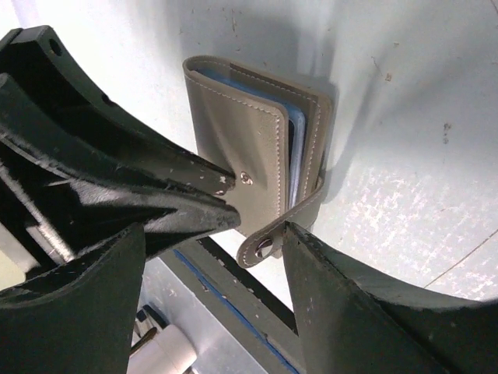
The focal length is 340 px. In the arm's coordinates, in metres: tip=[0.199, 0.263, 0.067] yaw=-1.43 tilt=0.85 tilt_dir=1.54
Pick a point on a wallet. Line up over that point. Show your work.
Wallet: pixel (261, 116)
Where the gripper would land: (269, 188)
Gap right in the picture ≈ -0.008 m
Gap up in the picture ≈ 0.038 m
Picture right, in the arm's axes = (cos(yaw), sin(yaw)) = (cos(-1.43), sin(-1.43)) = (0.140, -0.990)
Picture up, in the arm's axes = (-sin(yaw), cos(yaw)) = (0.990, 0.140)
Move = gap right · picture right + gap up · picture up = -0.008 · (0.140, -0.990) + 0.038 · (0.990, 0.140) = (0.036, 0.013) m
New position = tip + move = (0.199, 0.263) + (0.036, 0.013) = (0.235, 0.276) m
Length of the move = √(0.036² + 0.013²) = 0.038 m
Lined up before moving (within 0.02 m)? 0.038 ≥ 0.02, so no
